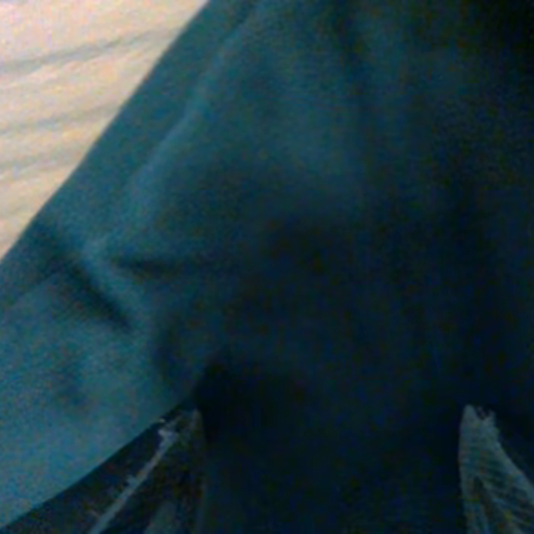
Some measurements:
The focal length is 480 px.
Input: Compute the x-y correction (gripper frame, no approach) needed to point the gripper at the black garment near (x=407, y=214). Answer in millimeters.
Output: right by 17 mm and up by 36 mm
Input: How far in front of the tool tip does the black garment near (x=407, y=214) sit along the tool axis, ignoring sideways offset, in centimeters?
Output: 3.2 cm
